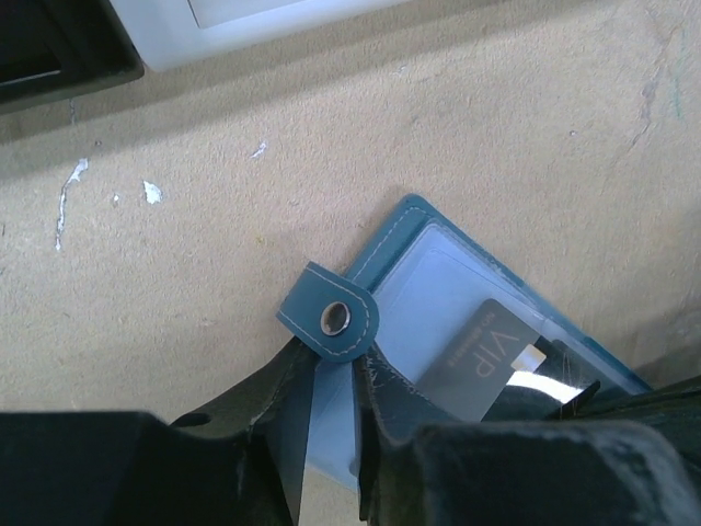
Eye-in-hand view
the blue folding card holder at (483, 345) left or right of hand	Right
